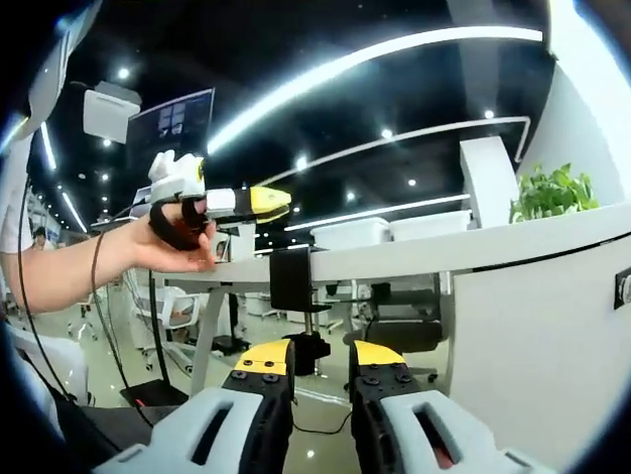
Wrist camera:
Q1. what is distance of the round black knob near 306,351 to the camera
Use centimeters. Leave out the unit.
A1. 17.8

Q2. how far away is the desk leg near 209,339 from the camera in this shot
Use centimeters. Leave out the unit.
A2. 69.8

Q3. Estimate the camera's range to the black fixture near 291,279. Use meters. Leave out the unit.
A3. 0.183

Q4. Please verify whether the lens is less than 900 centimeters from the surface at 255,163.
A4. Yes.

